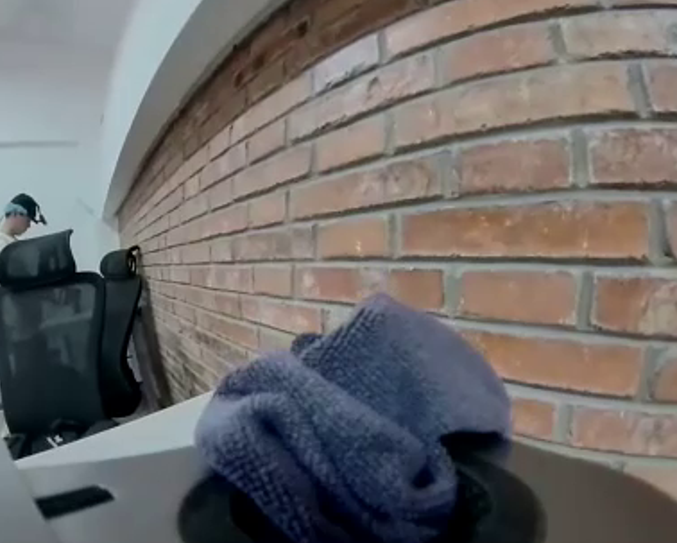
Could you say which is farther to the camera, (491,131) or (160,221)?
(160,221)

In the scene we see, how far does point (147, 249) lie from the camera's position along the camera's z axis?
1.163m

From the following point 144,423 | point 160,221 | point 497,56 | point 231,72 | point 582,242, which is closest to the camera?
point 582,242

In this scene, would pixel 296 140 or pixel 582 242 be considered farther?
pixel 296 140

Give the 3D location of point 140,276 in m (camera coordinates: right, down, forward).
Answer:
(-0.990, 0.019, 1.218)

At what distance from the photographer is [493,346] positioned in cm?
22.7

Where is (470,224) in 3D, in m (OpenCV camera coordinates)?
(0.122, -0.045, 0.234)

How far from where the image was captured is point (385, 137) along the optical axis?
0.937 feet

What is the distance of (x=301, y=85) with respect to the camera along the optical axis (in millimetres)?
369

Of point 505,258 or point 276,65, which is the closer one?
point 505,258

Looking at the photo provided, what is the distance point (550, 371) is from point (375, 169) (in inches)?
10.90

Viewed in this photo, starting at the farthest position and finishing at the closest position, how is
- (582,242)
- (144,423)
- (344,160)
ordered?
(144,423) > (344,160) > (582,242)

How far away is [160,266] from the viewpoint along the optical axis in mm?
1000

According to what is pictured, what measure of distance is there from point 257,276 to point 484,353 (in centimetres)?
39.2

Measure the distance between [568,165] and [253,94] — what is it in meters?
0.516

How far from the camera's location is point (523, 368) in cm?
20.8

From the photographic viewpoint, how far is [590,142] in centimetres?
15.5

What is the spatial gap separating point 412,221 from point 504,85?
0.528 feet

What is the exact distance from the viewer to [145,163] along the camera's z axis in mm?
1105

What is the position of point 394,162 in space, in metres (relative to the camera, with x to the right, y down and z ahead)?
(0.060, -0.120, 0.281)

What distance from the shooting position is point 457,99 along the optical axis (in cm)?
22.7

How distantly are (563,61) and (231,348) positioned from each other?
0.727m

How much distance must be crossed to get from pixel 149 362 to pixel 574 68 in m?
2.107
